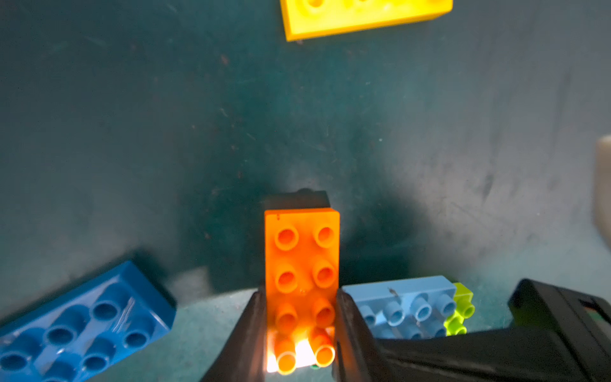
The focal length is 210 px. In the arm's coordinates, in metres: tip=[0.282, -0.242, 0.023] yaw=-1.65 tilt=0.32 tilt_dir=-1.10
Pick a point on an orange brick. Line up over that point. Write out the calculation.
Orange brick: at (302, 232)
Where the gripper would land: (303, 308)
Gap right in the image ≈ 0.000 m
Gap up in the image ≈ 0.034 m
Image right, in the arm's axes = (cos(yaw), sin(yaw)) = (cos(-1.65), sin(-1.65)) = (-0.079, -0.997)
Image up, in the arm's axes = (-sin(yaw), cos(yaw)) = (0.997, -0.079)
Move = gap right × image right + gap up × image up = 0.000 × (-0.079, -0.997) + 0.034 × (0.997, -0.079) = (0.034, -0.003) m
Target = tip + move = (0.282, -0.242) + (0.034, -0.003) = (0.316, -0.245) m
Distance to move = √(0.034² + (-0.003)²) = 0.034 m
Lined up already (within 0.02 m)? 0.034 ≥ 0.02, so no
